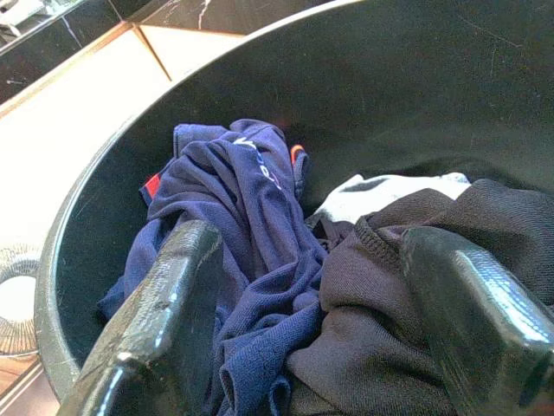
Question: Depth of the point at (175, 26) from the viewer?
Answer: 0.711 m

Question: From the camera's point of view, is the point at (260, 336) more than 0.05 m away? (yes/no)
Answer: Yes

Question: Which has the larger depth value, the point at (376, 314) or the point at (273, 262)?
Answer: The point at (273, 262)

